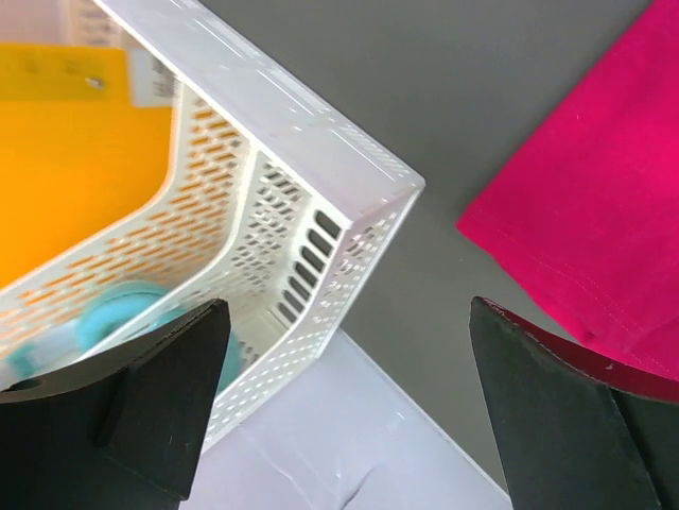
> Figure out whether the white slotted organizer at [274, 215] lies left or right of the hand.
Left, judging by the image.
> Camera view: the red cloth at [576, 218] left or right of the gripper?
Right, judging by the image.
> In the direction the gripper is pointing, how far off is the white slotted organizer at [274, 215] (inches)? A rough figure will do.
6 in.
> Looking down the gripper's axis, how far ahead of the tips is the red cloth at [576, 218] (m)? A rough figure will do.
0.09 m ahead.
